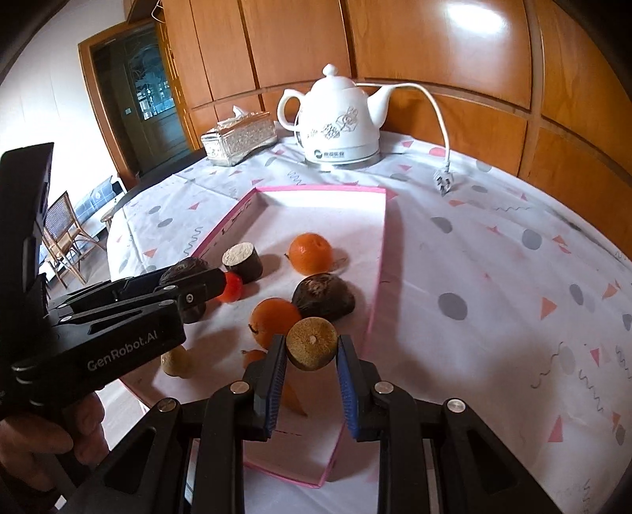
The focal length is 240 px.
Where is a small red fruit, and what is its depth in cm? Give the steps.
Position in the image: (232, 287)
Edges: (226, 303), (237, 275)
Size in the image = √((237 − 226)² + (303 − 275)²) = 30 px
Actual size ≈ 2.7 cm
Distance = focal length × actual size / size in the image = 240 × 2.7 / 30 = 21.6 cm
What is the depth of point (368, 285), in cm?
21.3
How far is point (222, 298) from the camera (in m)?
0.212
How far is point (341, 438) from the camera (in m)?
0.131
